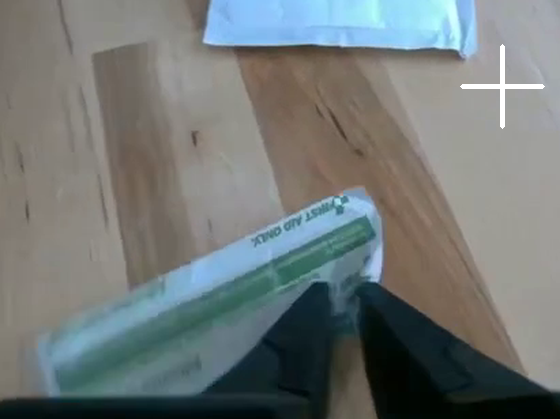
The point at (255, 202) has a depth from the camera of 10.8 cm.
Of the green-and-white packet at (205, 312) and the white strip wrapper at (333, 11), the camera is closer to the green-and-white packet.
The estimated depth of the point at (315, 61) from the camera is 12.2 cm.
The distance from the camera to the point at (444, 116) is 11.4 cm.
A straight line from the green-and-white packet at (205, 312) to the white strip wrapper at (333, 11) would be 9.2 cm long.
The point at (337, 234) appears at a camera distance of 9.8 cm.
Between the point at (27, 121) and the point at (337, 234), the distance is 8.4 cm.
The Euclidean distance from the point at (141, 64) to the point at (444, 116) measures 8.2 cm.
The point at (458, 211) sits 10.2 cm from the camera.
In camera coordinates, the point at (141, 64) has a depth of 12.3 cm.
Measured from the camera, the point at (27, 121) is 11.7 cm away.
